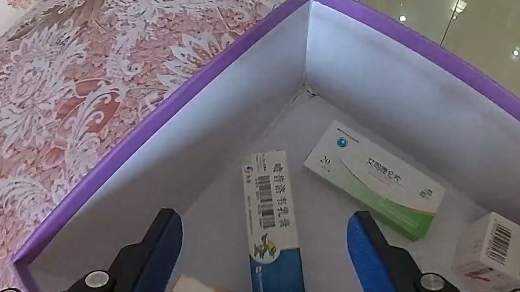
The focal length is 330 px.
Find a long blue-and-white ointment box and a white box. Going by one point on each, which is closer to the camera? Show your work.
Long blue-and-white ointment box: pixel (272, 232), depth ≈ 20.3 cm
White box: pixel (501, 256), depth ≈ 16.8 cm
Compare the depths: 16.8 < 20.3
Closer: white box
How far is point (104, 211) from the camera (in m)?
0.155
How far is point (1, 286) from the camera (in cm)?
20.7
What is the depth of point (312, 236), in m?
0.225
